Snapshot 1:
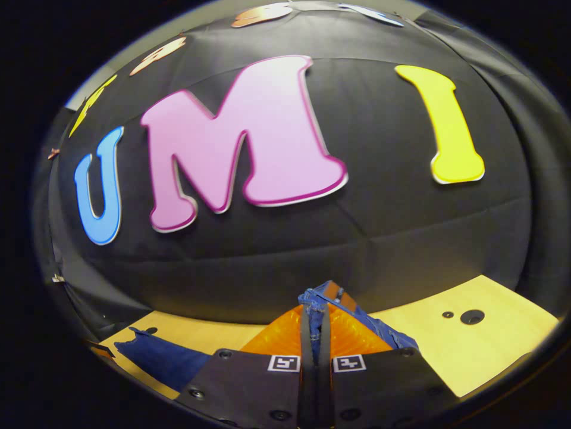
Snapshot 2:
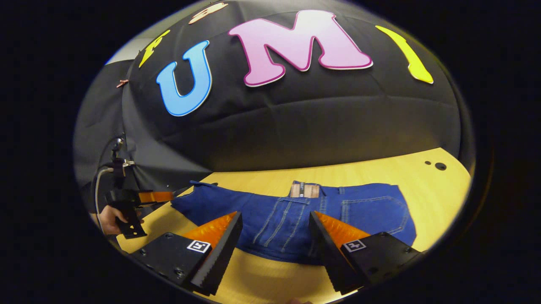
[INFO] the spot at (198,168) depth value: 65.9 cm
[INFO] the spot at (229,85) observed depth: 34.0 cm
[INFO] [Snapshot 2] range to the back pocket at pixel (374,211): 17.1 cm
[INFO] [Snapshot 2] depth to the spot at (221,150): 52.2 cm
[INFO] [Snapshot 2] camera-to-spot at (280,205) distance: 26.3 cm
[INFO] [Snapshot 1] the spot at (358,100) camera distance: 25.6 cm
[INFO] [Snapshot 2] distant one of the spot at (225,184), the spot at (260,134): the spot at (225,184)
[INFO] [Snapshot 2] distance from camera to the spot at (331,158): 40.9 cm
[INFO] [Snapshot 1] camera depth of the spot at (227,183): 32.6 cm
